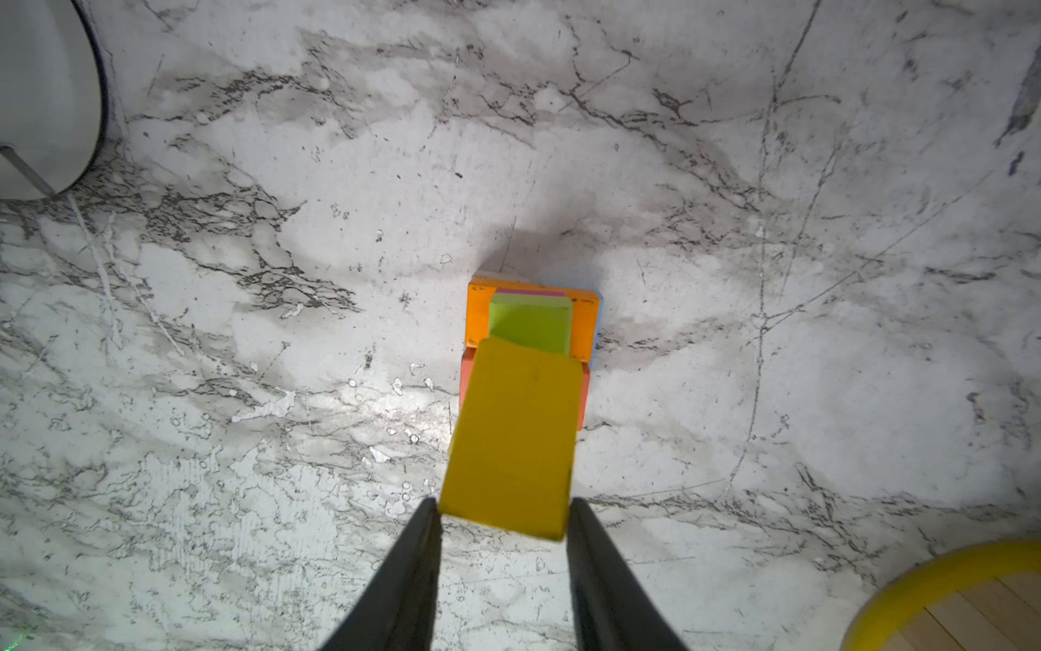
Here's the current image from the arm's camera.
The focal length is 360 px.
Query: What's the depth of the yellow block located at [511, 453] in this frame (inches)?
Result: 4 inches
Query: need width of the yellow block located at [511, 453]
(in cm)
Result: 3 centimetres
